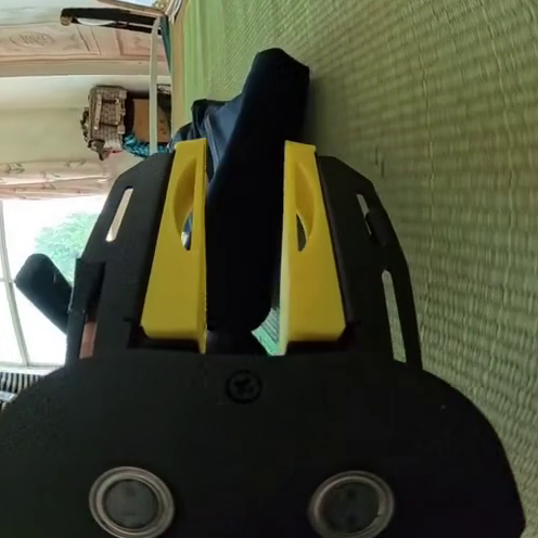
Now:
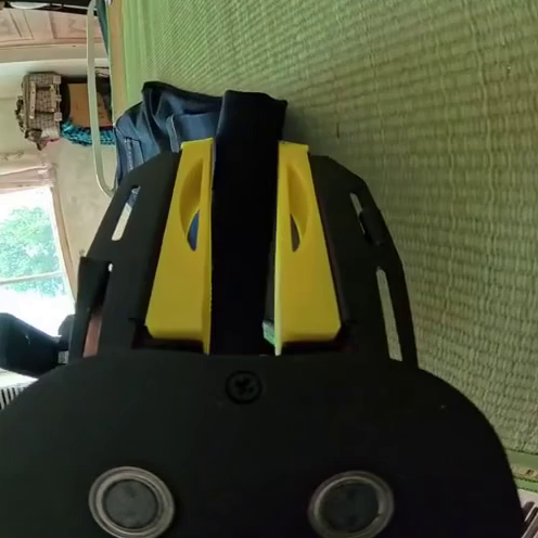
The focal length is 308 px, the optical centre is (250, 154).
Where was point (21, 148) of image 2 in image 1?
[83, 156]
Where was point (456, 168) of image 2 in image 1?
[517, 226]
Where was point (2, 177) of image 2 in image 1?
[63, 182]
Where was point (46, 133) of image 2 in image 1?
[108, 145]
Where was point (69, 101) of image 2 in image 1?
[133, 115]
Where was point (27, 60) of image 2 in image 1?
[95, 73]
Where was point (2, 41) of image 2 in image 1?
[71, 55]
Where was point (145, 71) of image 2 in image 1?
[202, 89]
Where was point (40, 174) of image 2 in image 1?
[100, 182]
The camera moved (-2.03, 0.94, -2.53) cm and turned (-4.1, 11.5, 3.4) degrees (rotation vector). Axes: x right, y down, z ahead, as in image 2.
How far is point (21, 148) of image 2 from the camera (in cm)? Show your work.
Same point in image 1: (83, 156)
Lens distortion: too large to triangulate
Estimated depth ≈ 326.1 cm
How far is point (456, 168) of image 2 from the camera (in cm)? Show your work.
Same point in image 1: (517, 226)
Lens distortion: too large to triangulate
Estimated depth ≈ 15.5 cm
